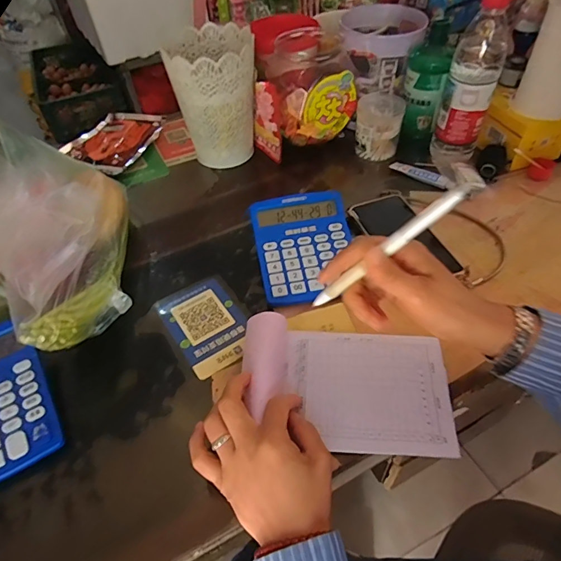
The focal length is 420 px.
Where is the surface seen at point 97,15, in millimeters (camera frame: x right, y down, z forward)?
(-661, -954, 1530)

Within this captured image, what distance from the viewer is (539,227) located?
21.47 inches

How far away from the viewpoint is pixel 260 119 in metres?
0.661

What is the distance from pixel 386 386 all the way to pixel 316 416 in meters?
0.077

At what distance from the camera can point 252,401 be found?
1.243 feet

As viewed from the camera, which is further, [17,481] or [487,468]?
[487,468]

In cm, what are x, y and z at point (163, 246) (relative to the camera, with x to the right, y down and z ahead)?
(-16.1, -4.7, 57.8)

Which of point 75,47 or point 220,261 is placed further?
point 75,47

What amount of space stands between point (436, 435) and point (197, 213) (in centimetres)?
42.3

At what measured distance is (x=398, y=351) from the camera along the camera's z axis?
1.429 ft

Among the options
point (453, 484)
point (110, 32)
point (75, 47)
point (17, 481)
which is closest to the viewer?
point (17, 481)

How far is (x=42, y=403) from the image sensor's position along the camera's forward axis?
40.3 cm

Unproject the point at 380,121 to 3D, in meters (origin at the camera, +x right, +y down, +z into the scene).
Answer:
(0.152, -0.241, 0.646)

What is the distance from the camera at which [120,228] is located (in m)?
0.516

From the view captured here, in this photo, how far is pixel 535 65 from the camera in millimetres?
581

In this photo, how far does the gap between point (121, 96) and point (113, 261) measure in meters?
1.562

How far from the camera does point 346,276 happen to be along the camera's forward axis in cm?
33.6

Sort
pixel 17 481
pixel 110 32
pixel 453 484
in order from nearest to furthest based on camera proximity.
pixel 17 481, pixel 453 484, pixel 110 32

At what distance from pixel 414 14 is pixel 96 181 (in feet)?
1.855

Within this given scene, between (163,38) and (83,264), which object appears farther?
(163,38)

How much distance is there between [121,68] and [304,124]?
54.38 inches

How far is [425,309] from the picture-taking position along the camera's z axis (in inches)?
12.56

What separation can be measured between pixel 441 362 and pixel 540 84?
1.453 ft
